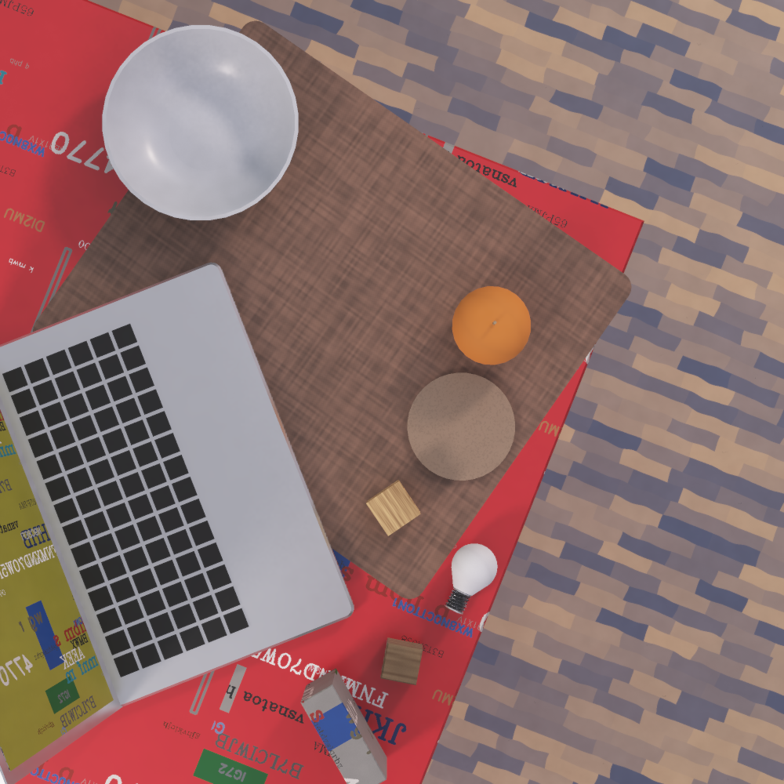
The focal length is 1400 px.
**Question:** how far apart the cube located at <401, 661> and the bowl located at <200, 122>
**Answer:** 46.5cm

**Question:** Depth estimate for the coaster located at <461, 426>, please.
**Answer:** 114.2cm

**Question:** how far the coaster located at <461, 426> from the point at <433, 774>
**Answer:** 99.9cm

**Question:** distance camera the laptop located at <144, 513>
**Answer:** 113.2cm

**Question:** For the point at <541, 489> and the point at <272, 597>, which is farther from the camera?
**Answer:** The point at <541, 489>

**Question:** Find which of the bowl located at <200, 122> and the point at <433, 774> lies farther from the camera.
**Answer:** The point at <433, 774>

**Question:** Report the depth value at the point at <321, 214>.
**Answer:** 114.9cm

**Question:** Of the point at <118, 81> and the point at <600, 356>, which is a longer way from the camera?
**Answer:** The point at <600, 356>

